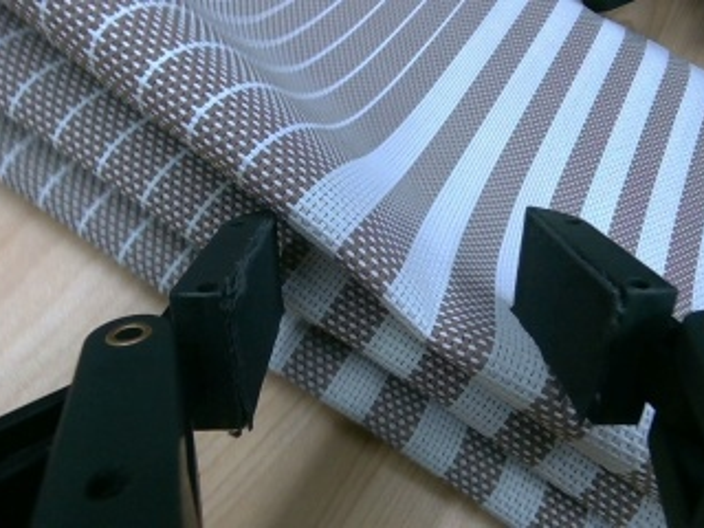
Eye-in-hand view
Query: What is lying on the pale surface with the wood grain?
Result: A layered piece of striped woven fabric is lying on the wood-grain surface.
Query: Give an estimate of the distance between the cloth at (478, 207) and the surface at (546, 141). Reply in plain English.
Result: That's roughly 5cm.
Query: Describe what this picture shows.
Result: Black gripper fingers are positioned around layers of brown and white striped woven fabric on a light wood-grain surface.
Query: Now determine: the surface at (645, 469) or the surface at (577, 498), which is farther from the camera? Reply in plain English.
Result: The surface at (577, 498) is the farther one.
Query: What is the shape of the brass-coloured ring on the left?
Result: The brass-coloured ring is round.
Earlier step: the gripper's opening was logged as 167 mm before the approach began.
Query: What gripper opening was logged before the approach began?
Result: The logged gripper opening was 167 mm.
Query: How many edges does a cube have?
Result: A cube has twelve edges.
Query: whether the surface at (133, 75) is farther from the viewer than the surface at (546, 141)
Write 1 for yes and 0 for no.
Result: 0
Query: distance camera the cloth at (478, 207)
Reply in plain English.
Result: Approximately 16cm.
